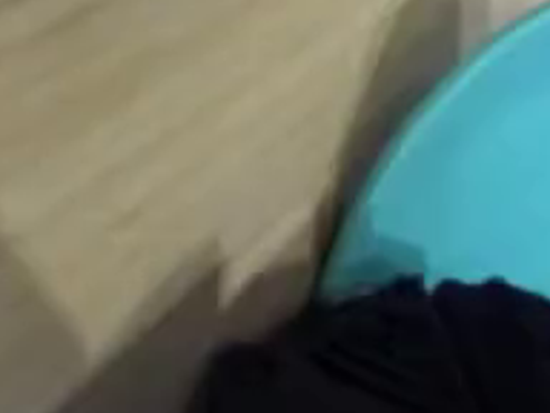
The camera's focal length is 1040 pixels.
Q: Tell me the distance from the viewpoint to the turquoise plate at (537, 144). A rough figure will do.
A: Approx. 207 mm.
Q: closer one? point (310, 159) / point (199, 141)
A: Point (199, 141).
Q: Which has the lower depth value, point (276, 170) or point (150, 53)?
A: Point (150, 53).
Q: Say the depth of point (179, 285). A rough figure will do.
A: Approx. 138 mm.
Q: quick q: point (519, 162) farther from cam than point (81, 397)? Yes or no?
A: Yes.
